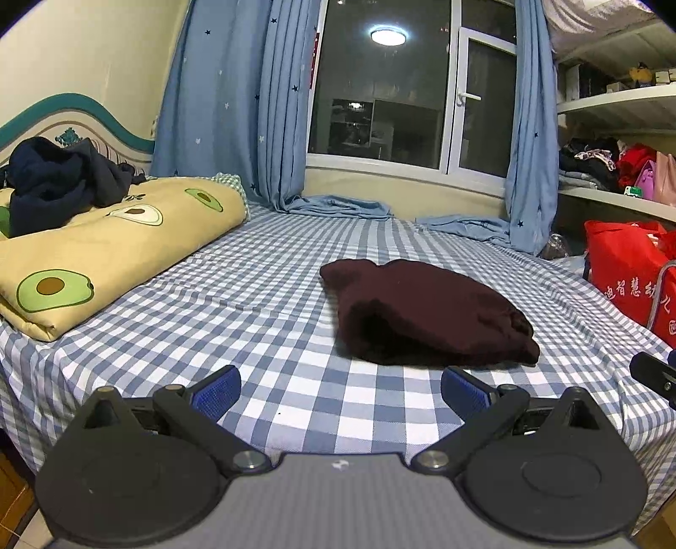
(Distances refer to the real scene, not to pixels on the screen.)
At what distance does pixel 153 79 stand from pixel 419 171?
1.675 meters

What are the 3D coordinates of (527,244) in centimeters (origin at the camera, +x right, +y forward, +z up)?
(90.0, 130.9, 23.2)

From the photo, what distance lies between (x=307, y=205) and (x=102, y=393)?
1529 mm

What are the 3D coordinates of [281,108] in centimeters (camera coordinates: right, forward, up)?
(-29.2, 132.6, 90.3)

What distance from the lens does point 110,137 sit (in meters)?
1.095

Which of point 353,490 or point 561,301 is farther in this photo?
point 561,301

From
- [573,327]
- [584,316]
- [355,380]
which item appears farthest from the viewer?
[584,316]

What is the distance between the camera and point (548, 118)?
1182 mm

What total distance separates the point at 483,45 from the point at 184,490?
88.12 inches

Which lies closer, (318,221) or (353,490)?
(353,490)

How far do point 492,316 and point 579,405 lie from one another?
369 mm

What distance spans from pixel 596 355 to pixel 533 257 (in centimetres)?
85.9

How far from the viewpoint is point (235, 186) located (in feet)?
3.635

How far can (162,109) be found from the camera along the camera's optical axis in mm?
1392

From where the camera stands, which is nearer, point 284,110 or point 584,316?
point 584,316

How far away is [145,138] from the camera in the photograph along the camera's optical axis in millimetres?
1392

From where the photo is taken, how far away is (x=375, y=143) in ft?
5.453

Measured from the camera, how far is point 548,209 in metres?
1.259

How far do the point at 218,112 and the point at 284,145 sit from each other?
500 millimetres

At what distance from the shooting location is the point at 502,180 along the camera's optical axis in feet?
5.258

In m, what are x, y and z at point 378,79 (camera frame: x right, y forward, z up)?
(0.221, 1.528, 1.259)

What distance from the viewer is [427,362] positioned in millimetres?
396

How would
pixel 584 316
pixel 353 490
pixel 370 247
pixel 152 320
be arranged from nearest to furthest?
pixel 353 490, pixel 152 320, pixel 584 316, pixel 370 247
